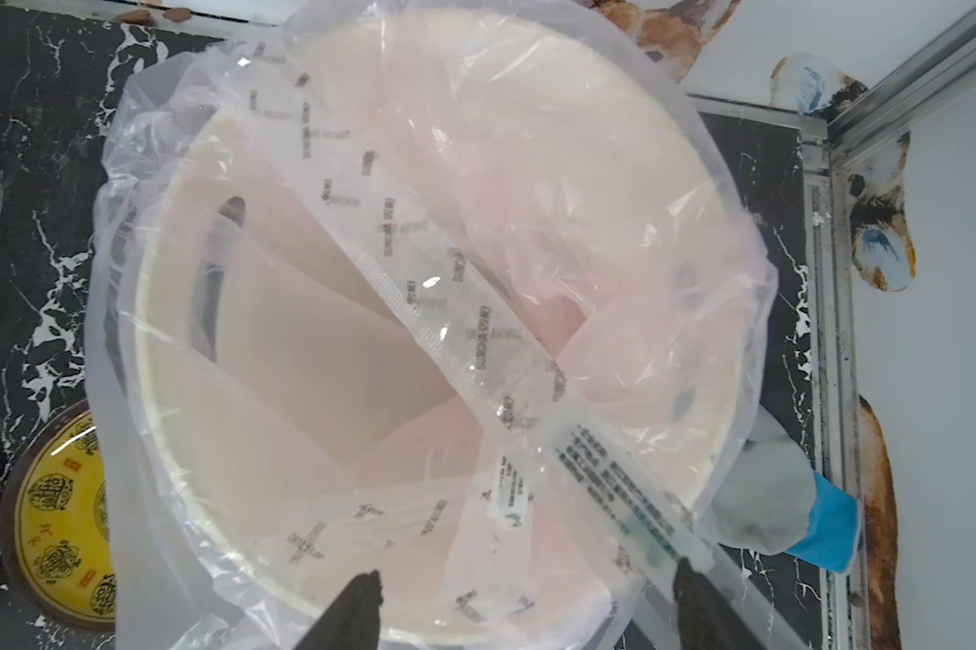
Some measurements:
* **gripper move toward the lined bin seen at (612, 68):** Right 2.8 centimeters / up 8.3 centimeters / forward 13.9 centimeters
